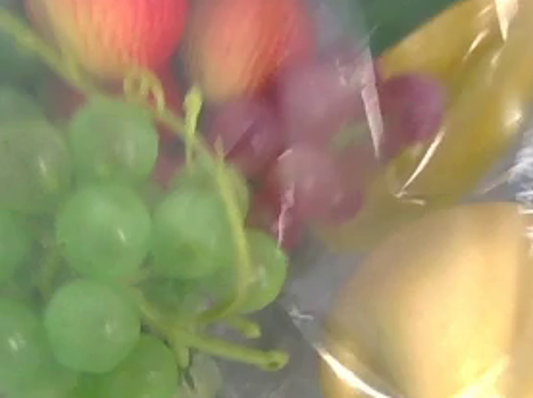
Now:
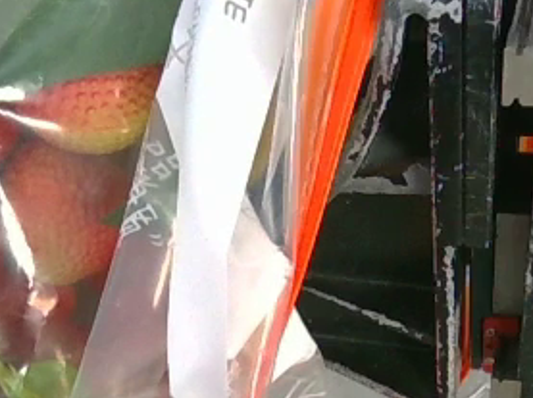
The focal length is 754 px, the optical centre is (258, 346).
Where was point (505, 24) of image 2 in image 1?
moved
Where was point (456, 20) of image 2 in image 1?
moved
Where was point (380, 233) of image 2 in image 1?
moved
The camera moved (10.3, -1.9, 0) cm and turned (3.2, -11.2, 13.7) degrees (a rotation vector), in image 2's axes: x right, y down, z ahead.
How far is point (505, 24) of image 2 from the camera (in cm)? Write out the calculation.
Same point in image 1: it moved, so can't triangulate
Estimated depth ≈ 11.3 cm
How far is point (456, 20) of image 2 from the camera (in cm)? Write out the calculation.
Same point in image 1: it moved, so can't triangulate
Estimated depth ≈ 11.0 cm
